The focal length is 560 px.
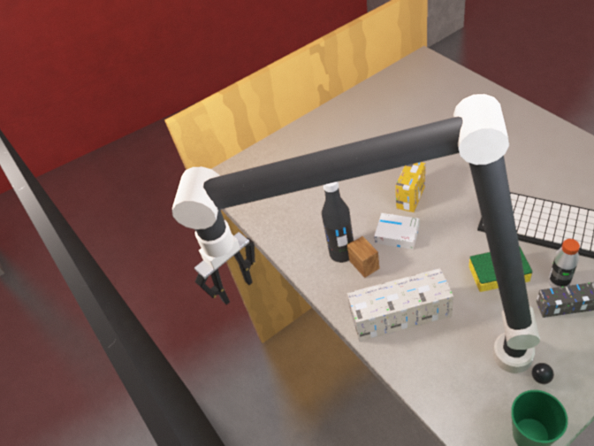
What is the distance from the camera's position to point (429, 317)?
1107 millimetres

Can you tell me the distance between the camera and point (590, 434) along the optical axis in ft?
5.774

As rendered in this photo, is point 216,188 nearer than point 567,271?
Yes

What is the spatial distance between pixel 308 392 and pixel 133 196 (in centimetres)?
139.5

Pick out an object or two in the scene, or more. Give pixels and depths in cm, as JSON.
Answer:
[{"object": "block", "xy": [363, 257], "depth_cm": 118.0}, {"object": "cup", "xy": [537, 419], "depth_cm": 95.6}, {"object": "box", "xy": [590, 296], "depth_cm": 105.1}]

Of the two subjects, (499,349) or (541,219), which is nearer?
(499,349)

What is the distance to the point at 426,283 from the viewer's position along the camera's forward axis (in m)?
1.096

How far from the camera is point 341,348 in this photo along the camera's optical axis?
2.113 m

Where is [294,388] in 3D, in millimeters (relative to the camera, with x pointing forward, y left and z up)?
(2040, 7, -600)

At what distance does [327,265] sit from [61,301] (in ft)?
5.423

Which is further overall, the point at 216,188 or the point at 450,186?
the point at 450,186

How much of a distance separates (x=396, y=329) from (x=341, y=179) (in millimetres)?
529

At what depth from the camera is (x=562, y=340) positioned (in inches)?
41.38

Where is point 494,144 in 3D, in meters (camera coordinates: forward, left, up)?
(0.621, -0.222, 0.088)

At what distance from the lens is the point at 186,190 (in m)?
0.717

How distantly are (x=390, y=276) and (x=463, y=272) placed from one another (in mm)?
157

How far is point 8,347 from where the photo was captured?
237.5 cm

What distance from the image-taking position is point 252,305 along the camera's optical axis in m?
2.004
